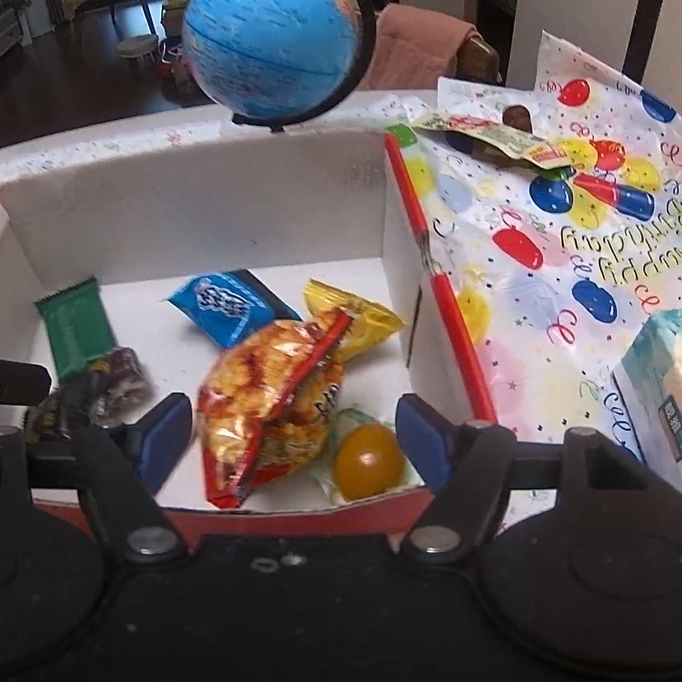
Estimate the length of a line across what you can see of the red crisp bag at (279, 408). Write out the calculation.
Actual span: about 6.2 cm
Edge pixels: (199, 394), (330, 417)
Span in the image = sqrt((330 - 199)^2 + (417 - 394)^2) = 133 px
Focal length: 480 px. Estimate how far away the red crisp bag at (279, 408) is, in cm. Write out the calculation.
Depth = focal length * actual span / span in the image = 480 * 6.2 / 133 = 22.4 cm
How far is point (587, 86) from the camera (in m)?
0.417
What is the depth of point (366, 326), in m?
0.265
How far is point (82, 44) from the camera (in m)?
3.174
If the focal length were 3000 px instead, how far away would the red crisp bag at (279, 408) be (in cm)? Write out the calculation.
Depth = focal length * actual span / span in the image = 3000 * 6.2 / 133 = 139.8 cm
